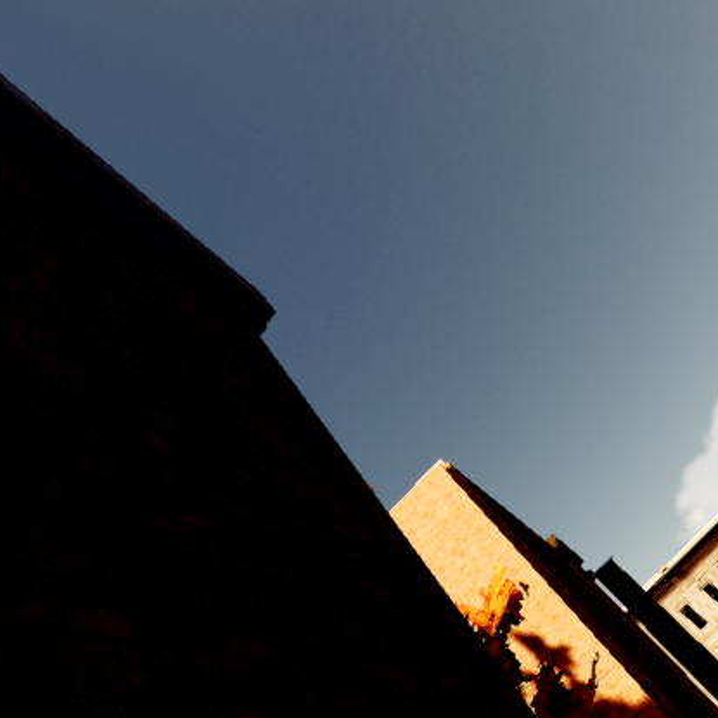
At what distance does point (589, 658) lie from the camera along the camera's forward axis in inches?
335

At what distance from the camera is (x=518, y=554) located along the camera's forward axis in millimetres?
10190

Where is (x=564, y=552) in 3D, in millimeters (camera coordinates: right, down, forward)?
(6694, 6263, 16674)

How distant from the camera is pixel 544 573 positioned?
32.5 feet

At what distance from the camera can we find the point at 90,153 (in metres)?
5.52

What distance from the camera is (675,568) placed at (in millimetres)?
29616

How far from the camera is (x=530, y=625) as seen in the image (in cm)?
935

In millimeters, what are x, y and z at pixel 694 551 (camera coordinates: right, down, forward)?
(19799, 11274, 29571)

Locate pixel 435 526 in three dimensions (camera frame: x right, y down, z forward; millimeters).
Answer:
(1711, 3680, 11623)

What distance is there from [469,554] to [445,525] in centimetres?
90

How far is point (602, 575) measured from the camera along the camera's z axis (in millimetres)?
15771

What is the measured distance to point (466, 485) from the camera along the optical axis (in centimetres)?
1195

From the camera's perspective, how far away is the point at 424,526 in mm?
11784
